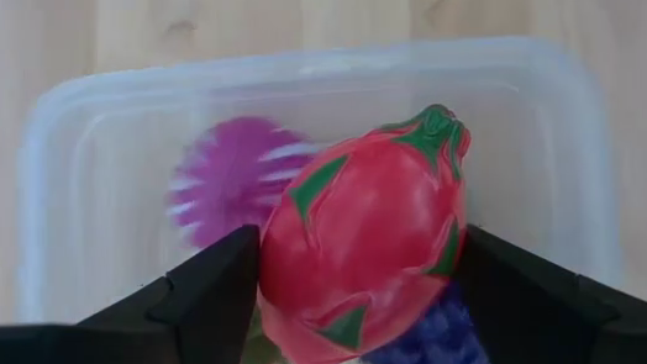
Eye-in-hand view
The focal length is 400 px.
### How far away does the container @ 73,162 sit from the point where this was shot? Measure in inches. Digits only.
7.1

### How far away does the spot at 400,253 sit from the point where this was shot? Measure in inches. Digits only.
3.4

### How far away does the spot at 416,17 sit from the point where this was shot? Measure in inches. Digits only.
6.5

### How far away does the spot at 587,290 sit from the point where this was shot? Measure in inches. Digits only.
2.7

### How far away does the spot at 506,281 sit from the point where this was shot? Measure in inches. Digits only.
3.2

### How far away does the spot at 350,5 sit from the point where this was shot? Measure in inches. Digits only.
6.6

